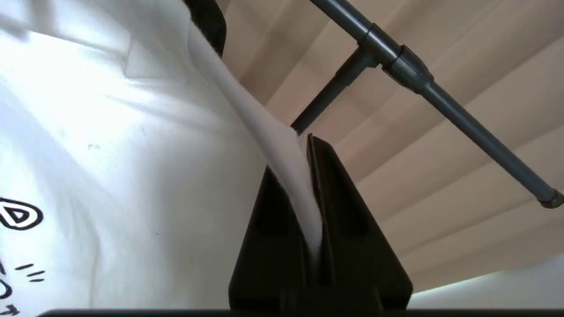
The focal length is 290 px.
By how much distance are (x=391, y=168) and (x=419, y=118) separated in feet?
0.567

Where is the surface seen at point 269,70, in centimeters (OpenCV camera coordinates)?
(-3.1, -22.6, 73.6)

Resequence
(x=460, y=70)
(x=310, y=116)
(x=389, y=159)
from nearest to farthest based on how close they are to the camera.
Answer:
(x=310, y=116), (x=460, y=70), (x=389, y=159)

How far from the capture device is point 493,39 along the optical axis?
0.501 m

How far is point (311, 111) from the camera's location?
1.176 feet

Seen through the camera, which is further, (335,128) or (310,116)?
(335,128)

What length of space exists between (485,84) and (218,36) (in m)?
0.510

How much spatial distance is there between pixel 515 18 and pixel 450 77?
12.8cm

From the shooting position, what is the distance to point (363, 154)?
78.8cm

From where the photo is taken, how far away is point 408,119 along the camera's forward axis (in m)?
0.674

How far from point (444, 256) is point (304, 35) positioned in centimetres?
79.4

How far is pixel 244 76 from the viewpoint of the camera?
0.768 metres

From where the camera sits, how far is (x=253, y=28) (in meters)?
0.678

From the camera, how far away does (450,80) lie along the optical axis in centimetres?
56.7

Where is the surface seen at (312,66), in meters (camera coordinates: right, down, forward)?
(0.075, -0.223, 0.692)

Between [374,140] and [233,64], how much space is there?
42.2cm

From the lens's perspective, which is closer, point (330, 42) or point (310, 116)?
point (310, 116)

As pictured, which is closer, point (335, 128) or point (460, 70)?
point (460, 70)

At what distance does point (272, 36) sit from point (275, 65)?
0.071 meters

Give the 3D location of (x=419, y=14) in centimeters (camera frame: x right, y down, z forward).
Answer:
(25.3, -26.2, 51.6)

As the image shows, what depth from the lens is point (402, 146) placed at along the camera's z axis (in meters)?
0.731

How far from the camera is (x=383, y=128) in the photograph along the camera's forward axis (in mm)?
716

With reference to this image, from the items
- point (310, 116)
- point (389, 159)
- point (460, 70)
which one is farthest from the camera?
point (389, 159)
